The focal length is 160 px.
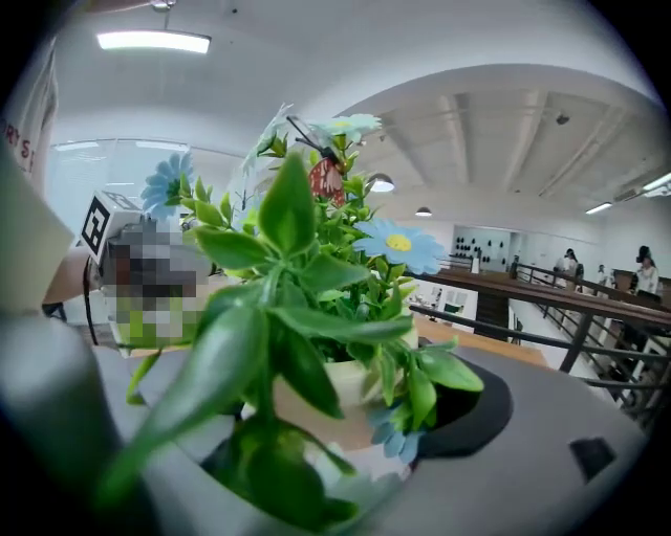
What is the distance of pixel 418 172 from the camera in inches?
168.86

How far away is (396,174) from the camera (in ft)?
15.05

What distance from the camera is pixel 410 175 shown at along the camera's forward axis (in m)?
4.53

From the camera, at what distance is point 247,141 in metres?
1.92

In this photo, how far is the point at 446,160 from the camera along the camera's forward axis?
3.44m

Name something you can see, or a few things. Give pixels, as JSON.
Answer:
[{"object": "pot", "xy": [352, 420]}]

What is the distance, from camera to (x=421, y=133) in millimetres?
2687

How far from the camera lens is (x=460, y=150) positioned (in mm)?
2837

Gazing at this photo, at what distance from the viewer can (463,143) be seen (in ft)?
8.52
